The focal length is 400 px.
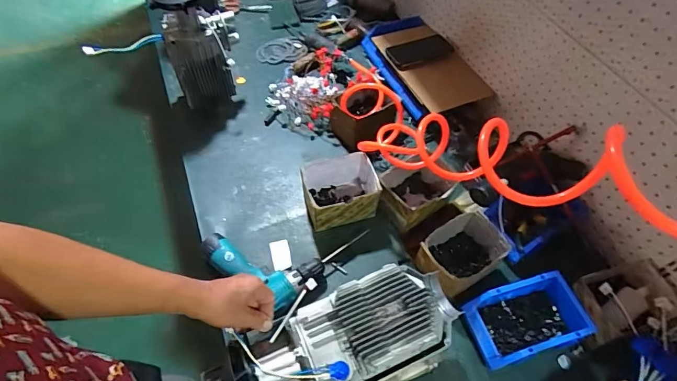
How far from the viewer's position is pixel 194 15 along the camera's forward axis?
2.729 ft

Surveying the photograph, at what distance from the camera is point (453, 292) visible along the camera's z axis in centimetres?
72.7

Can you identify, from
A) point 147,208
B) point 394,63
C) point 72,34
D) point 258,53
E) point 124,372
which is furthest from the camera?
point 72,34

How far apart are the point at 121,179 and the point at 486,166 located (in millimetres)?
1878

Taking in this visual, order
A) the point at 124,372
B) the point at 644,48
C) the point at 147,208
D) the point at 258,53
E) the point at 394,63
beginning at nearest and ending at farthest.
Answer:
the point at 124,372
the point at 644,48
the point at 394,63
the point at 258,53
the point at 147,208

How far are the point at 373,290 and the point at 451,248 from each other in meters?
0.292

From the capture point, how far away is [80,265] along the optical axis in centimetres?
41.5

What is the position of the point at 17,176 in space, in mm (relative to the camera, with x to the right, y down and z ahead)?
(-1543, -67, 1924)

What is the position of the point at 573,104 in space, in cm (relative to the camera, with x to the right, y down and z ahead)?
(46.5, -17.0, 79.4)

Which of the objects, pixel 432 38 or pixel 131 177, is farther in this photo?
pixel 131 177

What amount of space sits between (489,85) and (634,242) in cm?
46.3

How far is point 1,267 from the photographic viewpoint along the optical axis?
36.2cm

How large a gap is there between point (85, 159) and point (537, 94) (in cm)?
199.2

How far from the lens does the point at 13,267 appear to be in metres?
0.369

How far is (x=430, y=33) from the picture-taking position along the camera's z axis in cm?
111.9

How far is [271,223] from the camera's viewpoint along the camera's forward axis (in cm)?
85.7

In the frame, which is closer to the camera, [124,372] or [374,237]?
[124,372]

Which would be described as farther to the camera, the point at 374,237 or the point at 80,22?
the point at 80,22

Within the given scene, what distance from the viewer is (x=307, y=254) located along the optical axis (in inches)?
32.56

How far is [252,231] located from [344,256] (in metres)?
0.202

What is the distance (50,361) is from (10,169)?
214.3 cm

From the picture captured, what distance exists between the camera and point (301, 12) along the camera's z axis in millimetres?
1278

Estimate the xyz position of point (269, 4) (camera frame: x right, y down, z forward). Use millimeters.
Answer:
(-225, -607, 1311)
